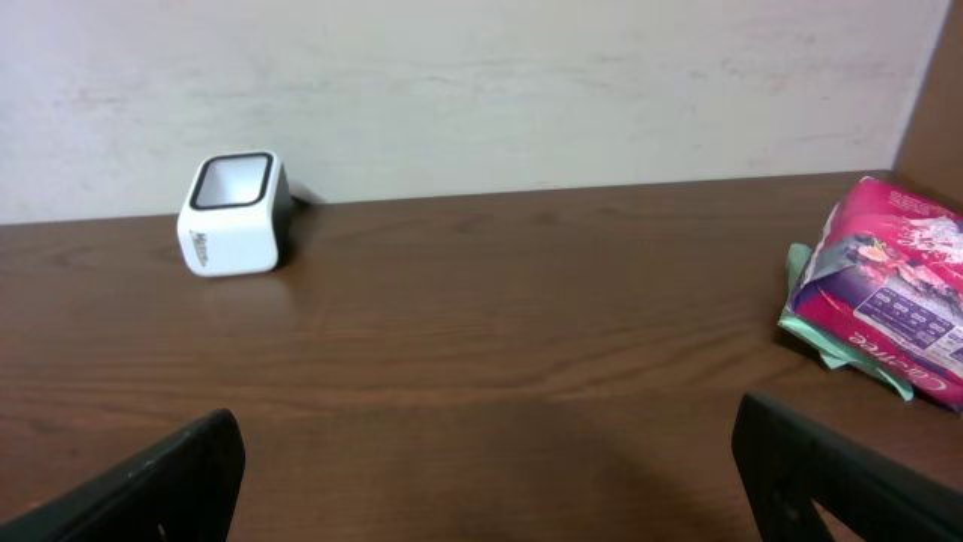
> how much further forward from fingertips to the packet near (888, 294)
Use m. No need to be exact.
0.18 m
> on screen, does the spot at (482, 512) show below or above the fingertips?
below
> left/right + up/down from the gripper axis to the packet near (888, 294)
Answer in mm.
234 mm right, 57 mm down
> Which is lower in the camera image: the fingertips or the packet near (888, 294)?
the fingertips
